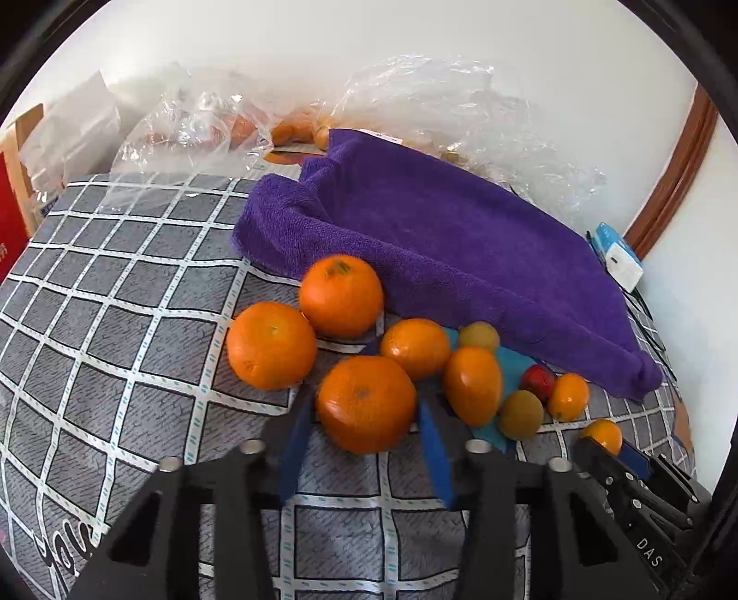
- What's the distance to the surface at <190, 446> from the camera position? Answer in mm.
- approx. 93 mm
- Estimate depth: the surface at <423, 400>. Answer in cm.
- approx. 10.3 cm
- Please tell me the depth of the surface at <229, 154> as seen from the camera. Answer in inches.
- approx. 8.0 in
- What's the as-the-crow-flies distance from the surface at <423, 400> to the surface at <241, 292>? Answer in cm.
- approx. 10.8 cm
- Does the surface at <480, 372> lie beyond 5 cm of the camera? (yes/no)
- yes
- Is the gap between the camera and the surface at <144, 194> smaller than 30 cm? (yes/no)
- yes
